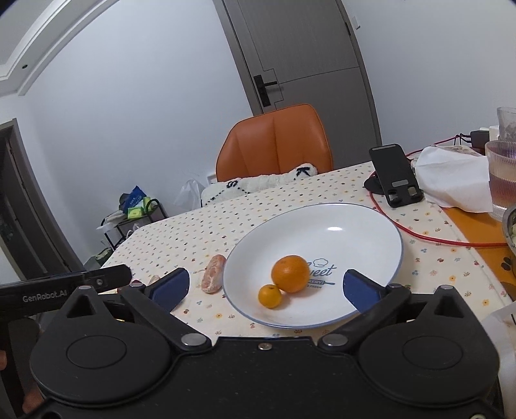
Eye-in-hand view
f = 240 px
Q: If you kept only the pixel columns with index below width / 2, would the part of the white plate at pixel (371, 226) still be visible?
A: no
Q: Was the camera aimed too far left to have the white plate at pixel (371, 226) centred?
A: yes
